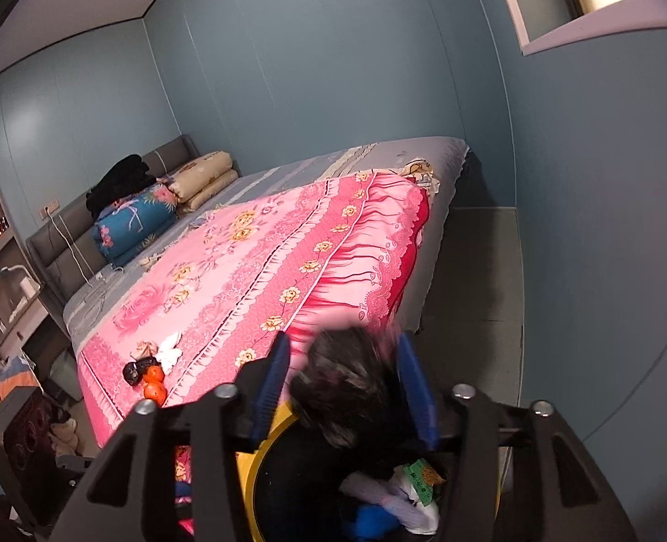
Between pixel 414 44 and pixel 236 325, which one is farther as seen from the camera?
pixel 414 44

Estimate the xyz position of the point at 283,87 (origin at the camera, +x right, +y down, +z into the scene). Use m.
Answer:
(-0.348, -1.231, 1.576)

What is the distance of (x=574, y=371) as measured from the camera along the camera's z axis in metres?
0.256

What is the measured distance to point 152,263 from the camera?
1138mm

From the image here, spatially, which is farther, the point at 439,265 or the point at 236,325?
the point at 439,265

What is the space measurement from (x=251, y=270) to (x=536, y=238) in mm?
886

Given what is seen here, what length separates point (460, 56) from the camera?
3.283 feet

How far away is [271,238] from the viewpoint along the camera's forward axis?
33.59 inches

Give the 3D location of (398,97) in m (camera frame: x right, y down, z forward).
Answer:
(0.356, -0.969, 1.325)

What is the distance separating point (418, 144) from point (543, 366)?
1205mm

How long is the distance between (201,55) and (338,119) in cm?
139.8

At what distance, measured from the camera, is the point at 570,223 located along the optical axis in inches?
13.21

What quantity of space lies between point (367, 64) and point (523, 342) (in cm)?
156.5

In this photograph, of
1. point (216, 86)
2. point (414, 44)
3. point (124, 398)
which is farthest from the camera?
point (216, 86)

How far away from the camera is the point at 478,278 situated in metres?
1.098

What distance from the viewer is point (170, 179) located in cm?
173.7

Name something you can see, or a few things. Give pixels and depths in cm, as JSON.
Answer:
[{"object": "black scrap", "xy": [138, 371], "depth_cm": 52.1}, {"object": "white tissue", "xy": [170, 353], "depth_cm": 56.4}, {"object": "grey floor strip", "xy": [476, 289], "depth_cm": 105.3}]

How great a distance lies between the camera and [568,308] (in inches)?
13.35
